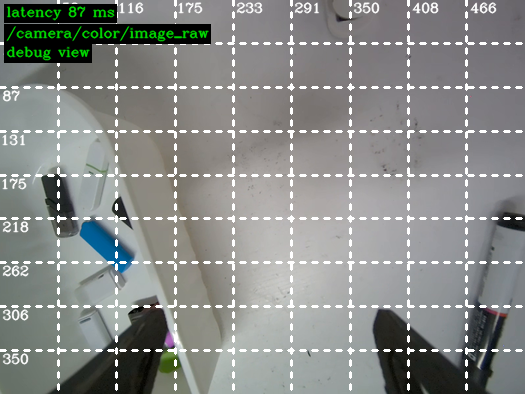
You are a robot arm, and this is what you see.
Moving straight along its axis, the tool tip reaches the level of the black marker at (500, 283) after 49 mm.
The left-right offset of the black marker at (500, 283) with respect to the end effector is 162 mm right.
